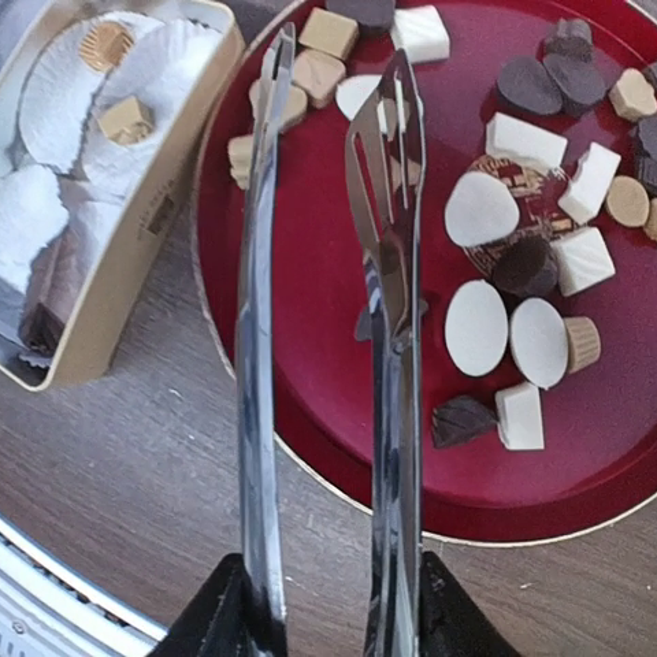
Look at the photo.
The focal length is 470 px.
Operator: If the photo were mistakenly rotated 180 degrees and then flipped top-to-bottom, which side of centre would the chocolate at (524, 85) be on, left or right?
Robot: Left
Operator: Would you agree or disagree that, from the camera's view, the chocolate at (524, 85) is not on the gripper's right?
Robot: Disagree
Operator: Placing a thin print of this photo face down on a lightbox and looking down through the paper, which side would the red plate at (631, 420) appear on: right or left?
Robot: Left
